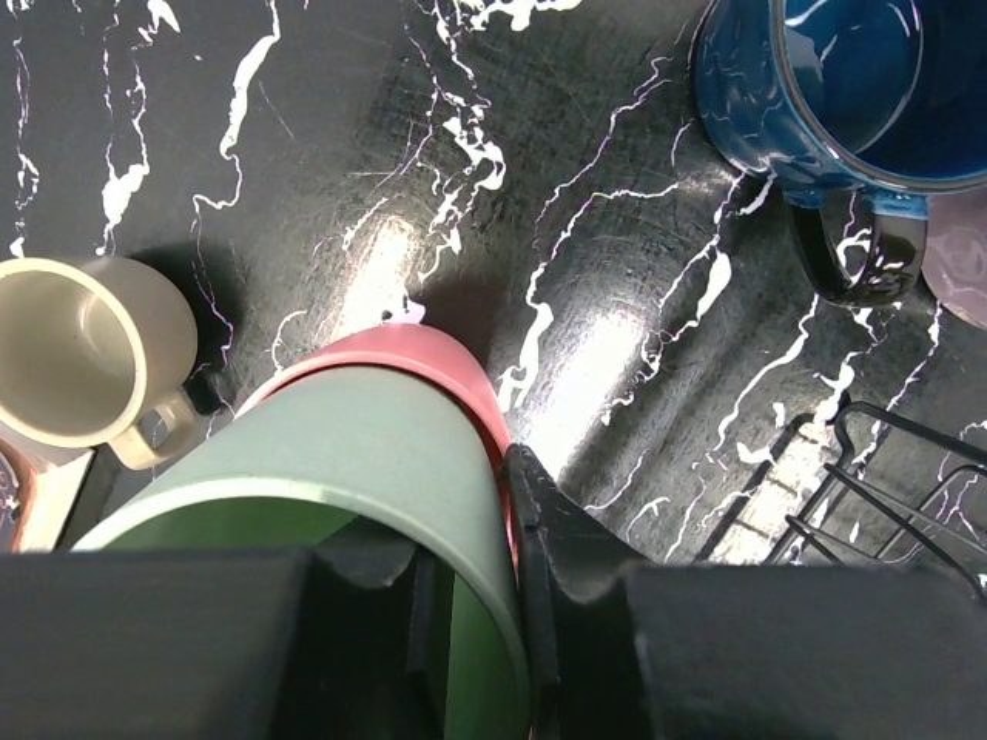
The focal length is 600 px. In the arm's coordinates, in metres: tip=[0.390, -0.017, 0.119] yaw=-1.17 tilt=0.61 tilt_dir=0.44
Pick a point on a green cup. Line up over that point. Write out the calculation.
Green cup: at (350, 443)
Where the gripper would land: (488, 450)
Error right in the image ≈ -0.020 m
Error up in the image ≈ 0.023 m
Image right, in the arm's axes = (cos(yaw), sin(yaw)) = (cos(-1.17), sin(-1.17)) = (0.390, -0.921)
Image up, in the arm's axes = (-sin(yaw), cos(yaw)) = (0.921, 0.390)
Move = error right × image right + error up × image up = -0.020 × (0.390, -0.921) + 0.023 × (0.921, 0.390) = (0.013, 0.027) m
New position = tip + move = (0.390, -0.017) + (0.013, 0.027) = (0.403, 0.010) m
Distance to move = √(0.013² + 0.027²) = 0.030 m
Lined up before moving (within 0.02 m)? 0.030 ≥ 0.02, so no
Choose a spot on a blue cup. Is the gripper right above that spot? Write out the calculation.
Blue cup: at (824, 96)
Where the gripper would land: (488, 450)
Error right in the image ≈ 0.119 m
Error up in the image ≈ 0.102 m
Image right, in the arm's axes = (cos(yaw), sin(yaw)) = (cos(-1.17), sin(-1.17)) = (0.390, -0.921)
Image up, in the arm's axes = (-sin(yaw), cos(yaw)) = (0.921, 0.390)
Move = error right × image right + error up × image up = 0.119 × (0.390, -0.921) + 0.102 × (0.921, 0.390) = (0.140, -0.070) m
New position = tip + move = (0.390, -0.017) + (0.140, -0.070) = (0.530, -0.087) m
Distance to move = √(0.140² + (-0.070)²) = 0.157 m
Lined up (within 0.02 m)? 0.157 ≥ 0.02, so no
